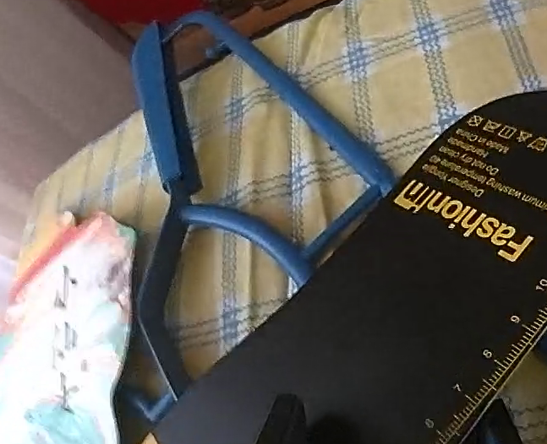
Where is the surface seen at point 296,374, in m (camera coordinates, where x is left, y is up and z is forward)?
(-0.005, -0.041, 0.137)

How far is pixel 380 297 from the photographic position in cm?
13.5

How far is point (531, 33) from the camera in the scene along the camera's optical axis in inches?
6.28

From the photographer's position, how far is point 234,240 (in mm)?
196

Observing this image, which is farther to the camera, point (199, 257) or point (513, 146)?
point (199, 257)

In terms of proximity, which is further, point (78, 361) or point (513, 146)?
point (78, 361)

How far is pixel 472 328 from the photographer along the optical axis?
11.2 cm

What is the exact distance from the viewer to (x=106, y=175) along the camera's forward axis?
0.280m

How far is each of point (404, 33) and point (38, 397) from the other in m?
0.240

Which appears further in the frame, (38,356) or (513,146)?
(38,356)

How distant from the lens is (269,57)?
0.231 meters

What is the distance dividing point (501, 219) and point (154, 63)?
0.192 meters

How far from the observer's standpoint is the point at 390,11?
202mm

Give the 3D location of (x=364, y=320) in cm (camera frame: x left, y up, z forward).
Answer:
(-2.4, -2.6, 13.4)

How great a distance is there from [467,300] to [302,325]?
0.049 meters

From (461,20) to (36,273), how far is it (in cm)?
25.6

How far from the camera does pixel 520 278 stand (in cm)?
11.2
